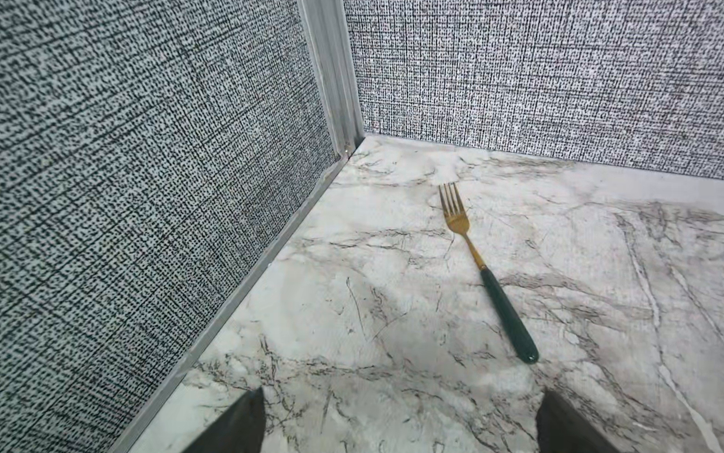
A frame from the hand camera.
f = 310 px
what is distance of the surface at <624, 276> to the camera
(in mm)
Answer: About 254 mm.
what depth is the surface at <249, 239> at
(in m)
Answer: About 0.392 m.
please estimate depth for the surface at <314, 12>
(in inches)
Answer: About 16.0 in.
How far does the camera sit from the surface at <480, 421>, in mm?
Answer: About 206 mm.
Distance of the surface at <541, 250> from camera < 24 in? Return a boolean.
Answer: True
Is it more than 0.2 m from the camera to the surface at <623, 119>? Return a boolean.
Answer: True
